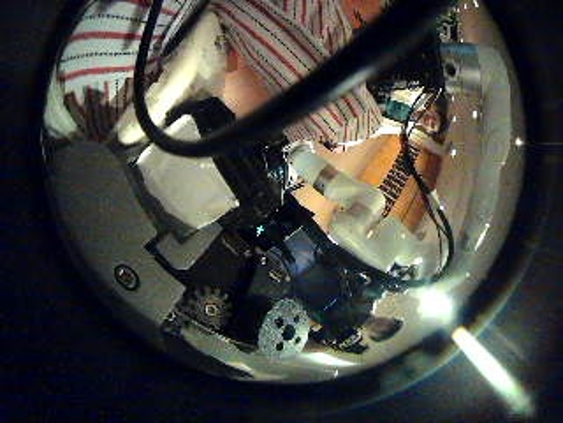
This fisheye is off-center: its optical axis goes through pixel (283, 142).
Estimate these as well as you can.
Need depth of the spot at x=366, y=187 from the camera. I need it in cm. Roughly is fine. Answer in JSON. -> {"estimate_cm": 30}
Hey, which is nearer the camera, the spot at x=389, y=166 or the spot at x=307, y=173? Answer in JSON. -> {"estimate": "spot at x=307, y=173"}
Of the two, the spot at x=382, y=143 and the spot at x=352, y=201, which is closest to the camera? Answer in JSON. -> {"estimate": "spot at x=352, y=201"}
